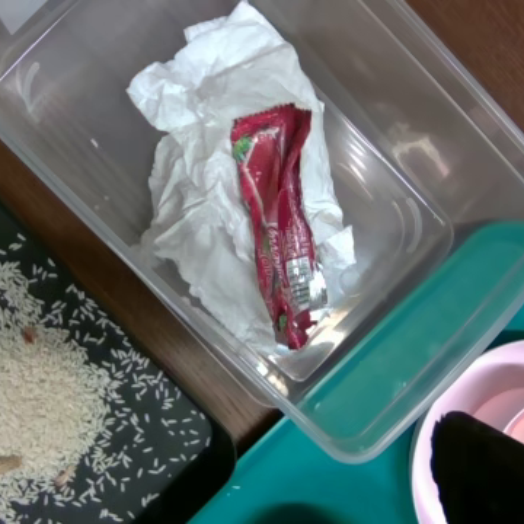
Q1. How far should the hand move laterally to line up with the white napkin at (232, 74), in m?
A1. Around 0.014m to the right.

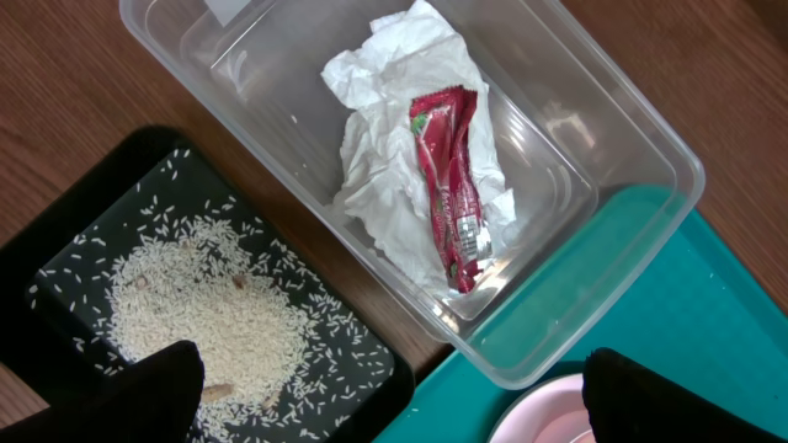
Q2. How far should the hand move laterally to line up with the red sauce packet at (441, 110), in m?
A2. Around 0.031m to the right.

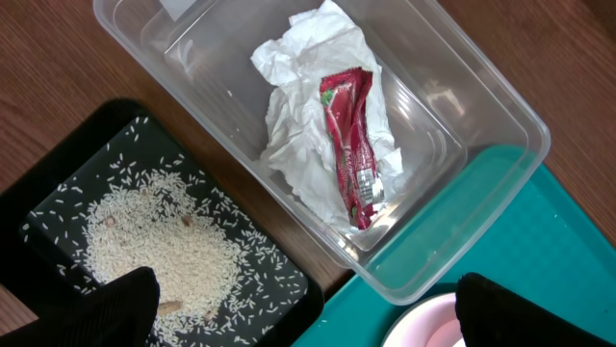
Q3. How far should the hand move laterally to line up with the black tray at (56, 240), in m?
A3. Around 0.243m to the left.

